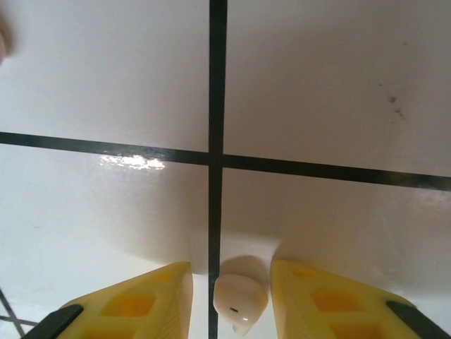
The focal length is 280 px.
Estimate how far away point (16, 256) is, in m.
0.11
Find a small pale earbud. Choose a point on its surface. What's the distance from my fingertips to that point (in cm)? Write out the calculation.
Where the fingertips would meet: pixel (231, 275), depth ≈ 9.3 cm
Small pale earbud: pixel (240, 298), depth ≈ 8.9 cm
Ahead = object depth − fingertip depth = 8.9 − 9.3 = -0.4 cm
Right of the fingertips ≈ 0.3 cm
Down from the fingertips ≈ 0.6 cm
Straight-line distance = √(ahead² + right² + down²) = √((-0.4)² + 0.3² + 0.6²) = 0.8 cm
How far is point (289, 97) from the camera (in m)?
0.06
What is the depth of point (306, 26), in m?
0.06
